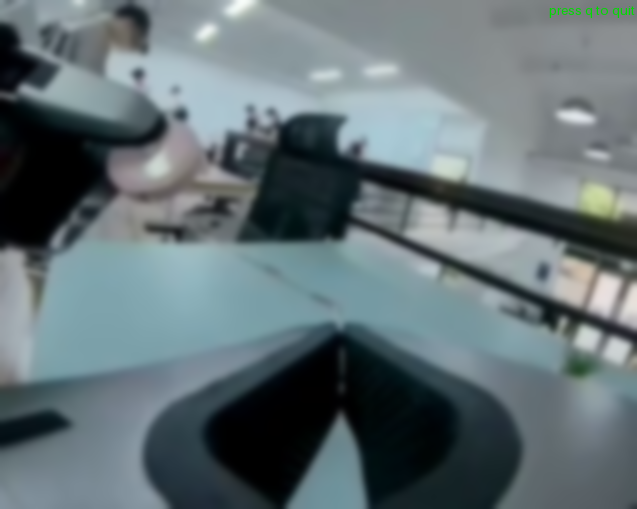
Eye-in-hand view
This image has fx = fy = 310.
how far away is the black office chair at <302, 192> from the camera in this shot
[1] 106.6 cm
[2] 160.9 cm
[1]
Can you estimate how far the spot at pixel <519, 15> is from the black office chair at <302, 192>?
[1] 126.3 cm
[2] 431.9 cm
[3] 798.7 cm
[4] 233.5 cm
[2]
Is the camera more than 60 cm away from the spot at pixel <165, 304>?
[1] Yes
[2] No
[2]
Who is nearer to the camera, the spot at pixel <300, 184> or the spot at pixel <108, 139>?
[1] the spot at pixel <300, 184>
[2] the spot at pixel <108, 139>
[2]
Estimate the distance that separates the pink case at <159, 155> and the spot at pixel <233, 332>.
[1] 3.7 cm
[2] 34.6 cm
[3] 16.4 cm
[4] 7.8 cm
[2]
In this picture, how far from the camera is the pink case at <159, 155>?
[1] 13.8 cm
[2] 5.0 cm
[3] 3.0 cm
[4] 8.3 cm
[1]
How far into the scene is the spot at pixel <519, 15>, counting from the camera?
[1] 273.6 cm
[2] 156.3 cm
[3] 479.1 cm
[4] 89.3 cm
[1]
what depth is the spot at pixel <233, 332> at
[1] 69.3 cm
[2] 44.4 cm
[2]
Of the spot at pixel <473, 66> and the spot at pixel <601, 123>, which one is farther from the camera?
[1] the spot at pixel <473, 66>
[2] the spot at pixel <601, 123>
[2]
